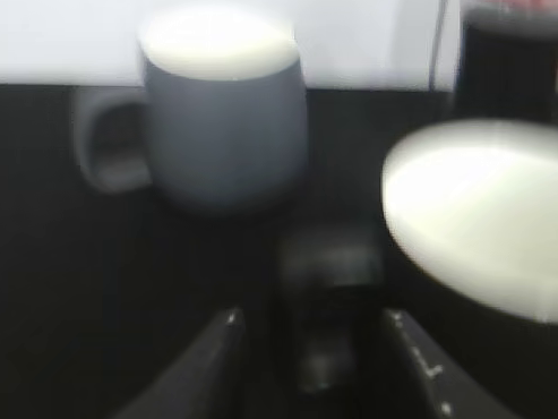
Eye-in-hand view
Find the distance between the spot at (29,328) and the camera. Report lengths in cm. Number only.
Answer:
19.6
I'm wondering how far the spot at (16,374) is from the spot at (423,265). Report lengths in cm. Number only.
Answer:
14.9
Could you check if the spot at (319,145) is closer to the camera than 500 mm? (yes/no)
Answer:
Yes
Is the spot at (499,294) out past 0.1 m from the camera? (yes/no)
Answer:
Yes
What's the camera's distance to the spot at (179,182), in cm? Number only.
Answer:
26.7
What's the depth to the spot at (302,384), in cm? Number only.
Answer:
18.0
